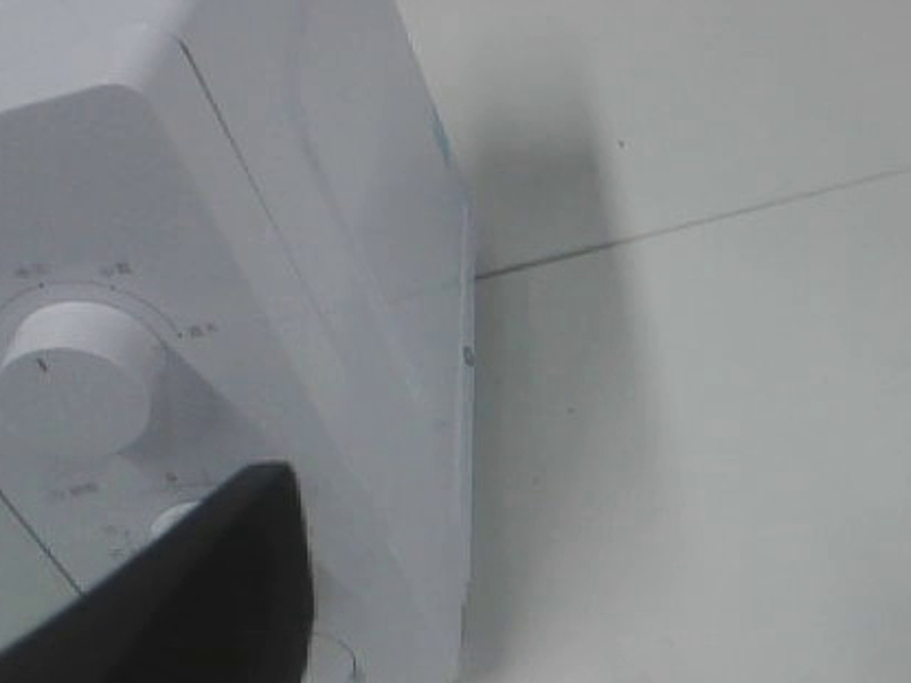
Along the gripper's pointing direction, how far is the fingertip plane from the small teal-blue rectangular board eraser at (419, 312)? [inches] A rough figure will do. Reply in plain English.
I don't see any small teal-blue rectangular board eraser in this image.
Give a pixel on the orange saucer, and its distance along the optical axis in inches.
The camera can't see the orange saucer from here.
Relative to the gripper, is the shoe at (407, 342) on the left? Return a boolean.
I don't see a shoe.
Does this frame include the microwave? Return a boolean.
true
